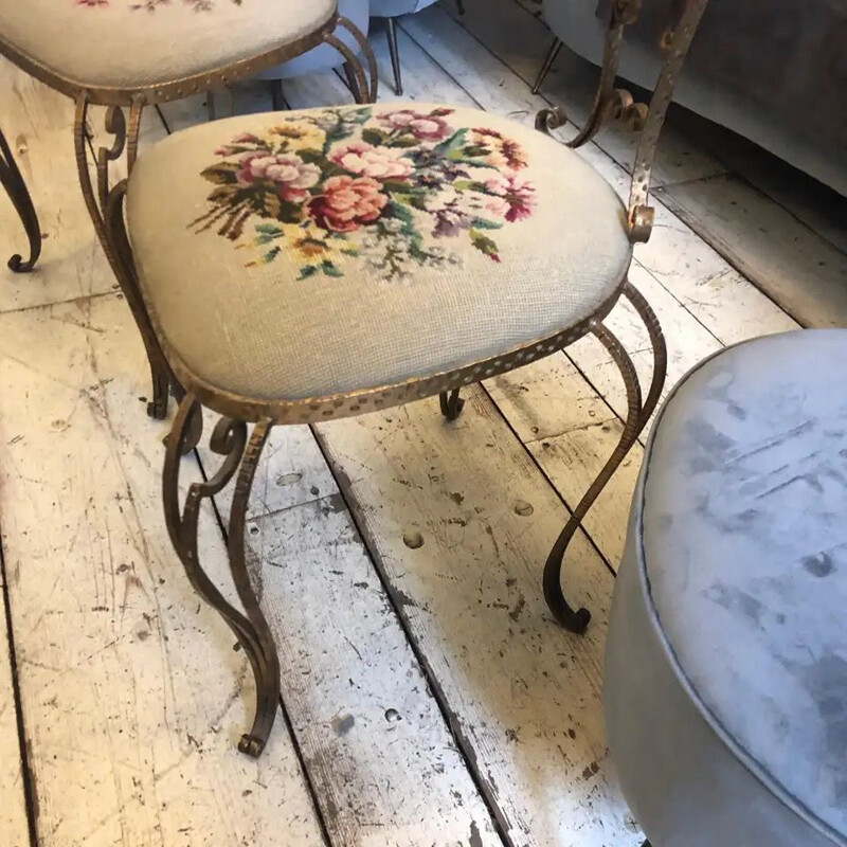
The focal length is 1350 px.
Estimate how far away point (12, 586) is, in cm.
155.8
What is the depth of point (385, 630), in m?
1.520
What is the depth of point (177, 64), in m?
1.559
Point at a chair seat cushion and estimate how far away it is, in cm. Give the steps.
Pixel: (364, 244)
Endpoints: (136, 256), (623, 231)
Apparent size = √((623 − 136)² + (256 − 231)²) = 488 px
Real size ≈ 44.0 cm
Depth = focal length × real size ÷ apparent size = 1350 × 44.0 ÷ 488 = 121.7 cm
